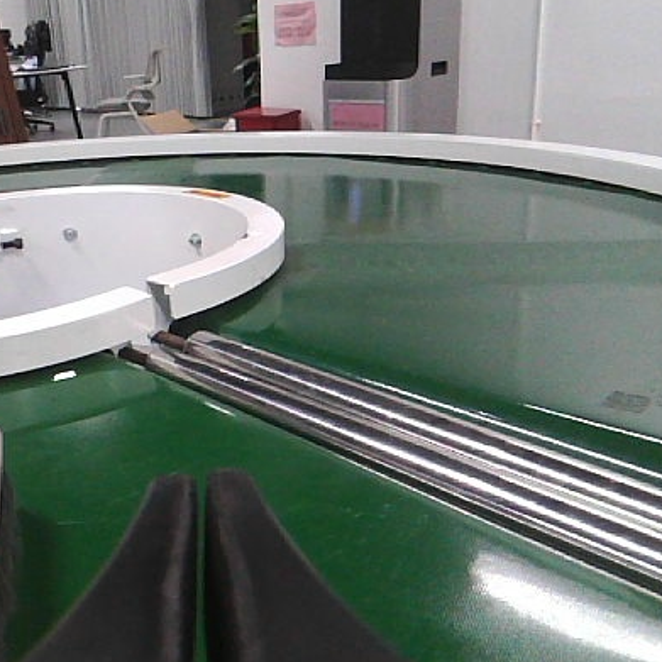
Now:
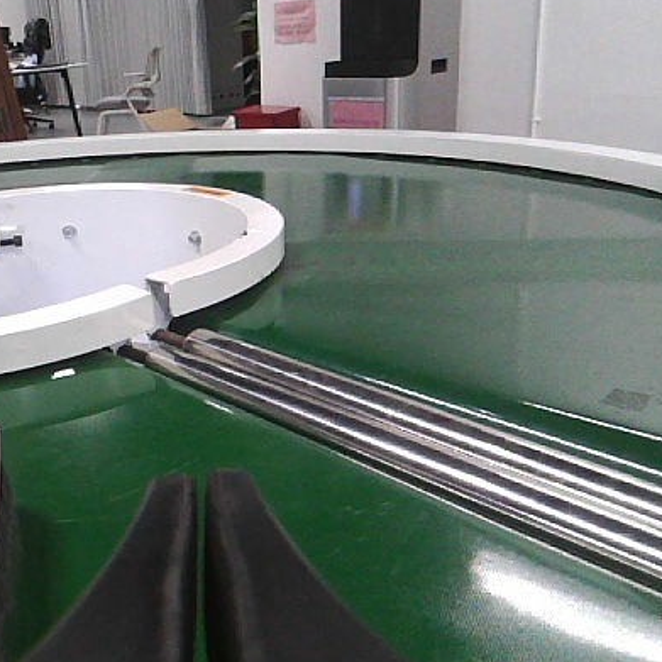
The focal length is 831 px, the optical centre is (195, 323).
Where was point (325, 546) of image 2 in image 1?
[326, 547]
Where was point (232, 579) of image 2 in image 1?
on the gripper
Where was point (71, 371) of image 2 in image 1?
[73, 373]
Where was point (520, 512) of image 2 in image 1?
[519, 514]
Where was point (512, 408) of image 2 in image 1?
[511, 411]
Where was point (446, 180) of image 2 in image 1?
[445, 182]
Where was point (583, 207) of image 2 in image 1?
[583, 209]
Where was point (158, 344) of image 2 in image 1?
[159, 346]
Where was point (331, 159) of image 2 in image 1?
[330, 162]
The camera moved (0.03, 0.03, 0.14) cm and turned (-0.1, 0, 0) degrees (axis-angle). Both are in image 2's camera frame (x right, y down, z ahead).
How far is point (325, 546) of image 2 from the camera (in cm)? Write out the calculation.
In image 1: (326, 547)
Lens distortion: small
Corrected for the turn = (326, 547) rotated by (0.1, 0, 0) degrees = (326, 545)
Disparity in x = 326 - 325 = 1 px, too small to triangulate
Estimated depth ≈ 42.0 cm
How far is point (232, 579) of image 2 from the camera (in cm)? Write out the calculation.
In image 1: it moves with the camera, so can't triangulate
Estimated depth ≈ 8.6 cm
